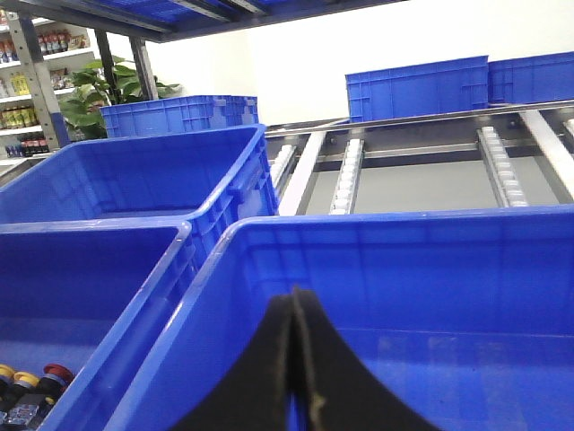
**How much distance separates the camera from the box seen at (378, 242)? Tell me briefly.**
The box seen at (378, 242) sits 46.8 cm from the camera.

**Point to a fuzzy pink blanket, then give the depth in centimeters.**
There isn't a fuzzy pink blanket in this view.

